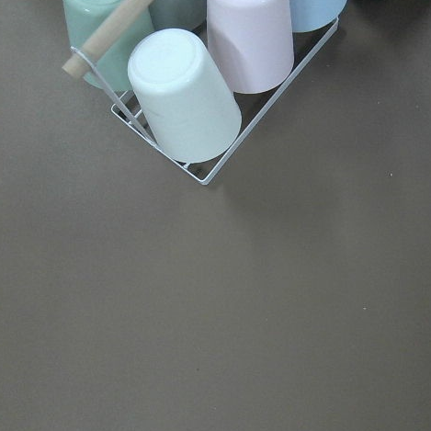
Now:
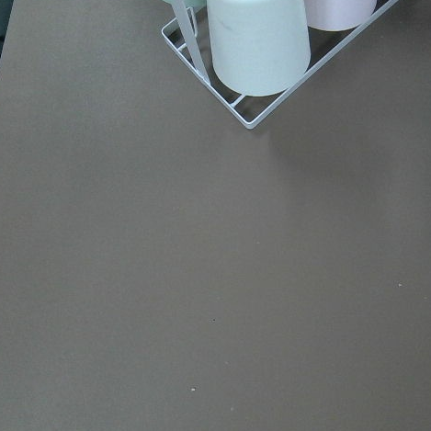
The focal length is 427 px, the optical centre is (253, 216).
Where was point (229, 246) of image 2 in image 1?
[202, 298]
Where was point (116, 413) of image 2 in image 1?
out of view
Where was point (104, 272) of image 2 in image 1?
[90, 341]
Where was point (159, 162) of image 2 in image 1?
[127, 229]
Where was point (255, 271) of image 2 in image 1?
[229, 318]
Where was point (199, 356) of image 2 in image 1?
[190, 407]
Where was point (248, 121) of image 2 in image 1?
[202, 179]
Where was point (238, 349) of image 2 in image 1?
[225, 395]
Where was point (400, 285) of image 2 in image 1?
[365, 309]
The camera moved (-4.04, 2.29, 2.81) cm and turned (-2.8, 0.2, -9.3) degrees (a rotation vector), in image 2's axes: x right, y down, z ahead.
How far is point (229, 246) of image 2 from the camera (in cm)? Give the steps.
Match in image 1: (202, 298)
Lens distortion: small
With the camera's turn undone = (202, 298) rotated by (2.8, -0.2, 9.3) degrees = (190, 267)
Shift in x = 190 - 229 = -39 px
Pixels from centre = 190 - 253 = -63 px
Depth = (focal length * move right - pixels from centre * move ahead) / shift = (427 * (-4.04) - (-63) * 2.81) / (-39) = (-1725.08 - (-177.03)) / (-39) = -1548.05 / (-39) = 39.7 cm
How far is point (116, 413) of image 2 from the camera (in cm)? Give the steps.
Match in image 1: out of view, so can't triangulate
Estimated depth ~ 38.2 cm
